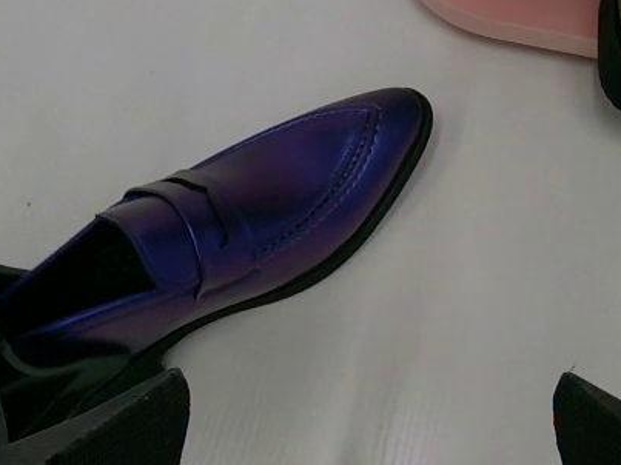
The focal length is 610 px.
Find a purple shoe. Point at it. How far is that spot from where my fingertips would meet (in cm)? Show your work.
Where the fingertips would meet: pixel (368, 389), depth ≈ 14.9 cm
Purple shoe: pixel (239, 231), depth ≈ 31.0 cm
Forward = object depth - fingertip depth = 31.0 - 14.9 = 16.1 cm
Right of the fingertips ≈ -6.9 cm
Down from the fingertips ≈ -6.2 cm
Straight-line distance = √(forward² + right² + down²) = √(16.1² + (-6.9)² + (-6.2)²) = 18.6 cm
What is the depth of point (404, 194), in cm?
37.5
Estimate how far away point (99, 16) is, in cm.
43.7
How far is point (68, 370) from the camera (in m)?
0.289
